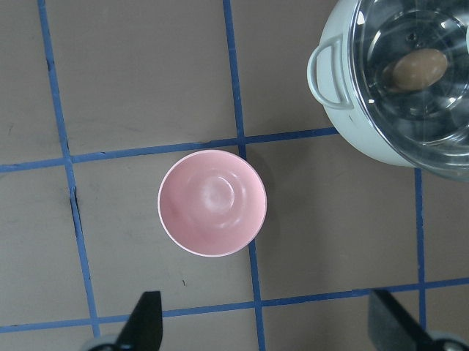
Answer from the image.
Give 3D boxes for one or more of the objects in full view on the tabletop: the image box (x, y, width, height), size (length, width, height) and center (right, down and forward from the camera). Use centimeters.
pink bowl: [158, 150, 109, 107]; [13.1, 13.0, 5.1]; [-2.8, 3.2, 44.4] cm

